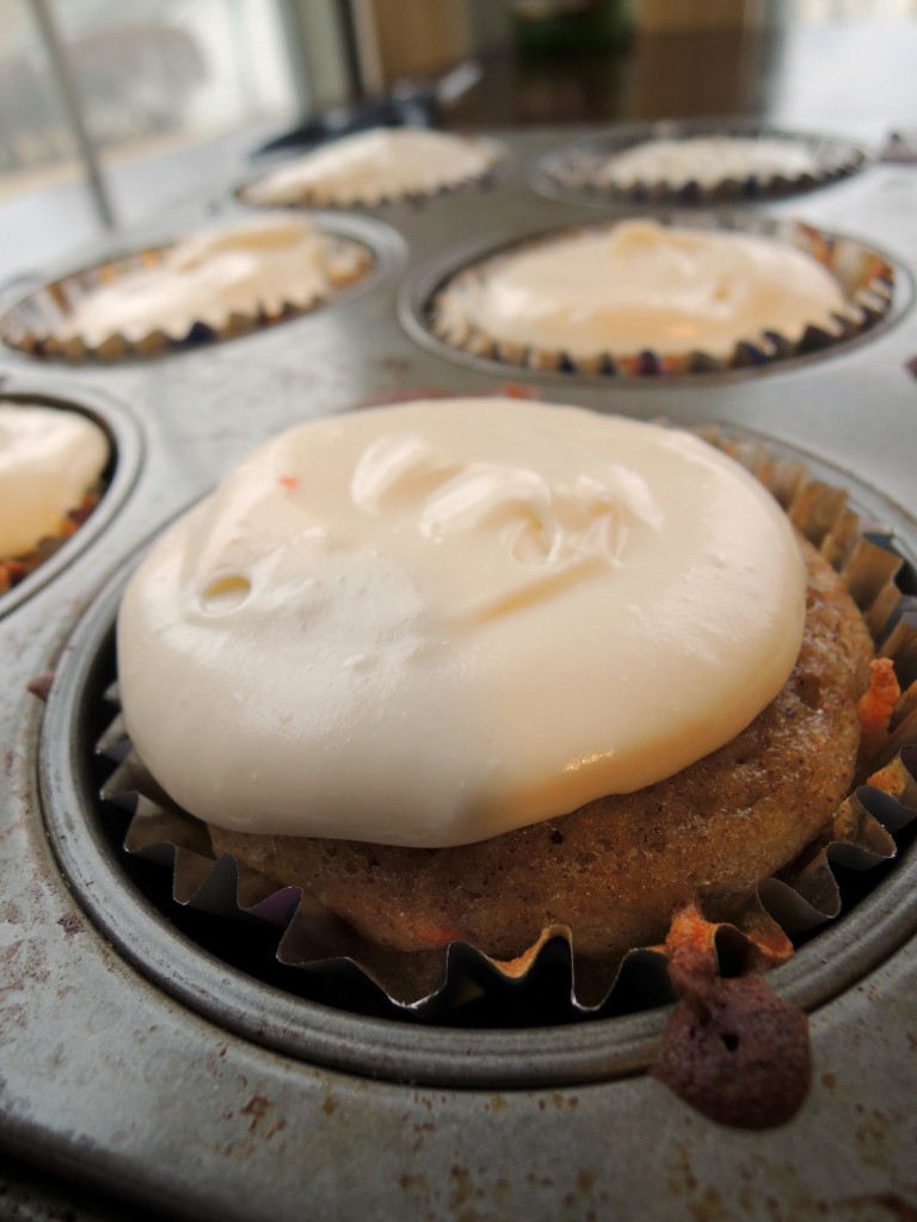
Can I get the width of the brown cupcake crumb at (731, 1038) in inches? Digits only.
0.4
Edge to edge, how wide is the frosted cupcake at (498, 674) in inches? Digits only.
2.4
Longest side of the pleated cupcake wrapper at (750, 351) — how long in inches? Digits only.
2.6
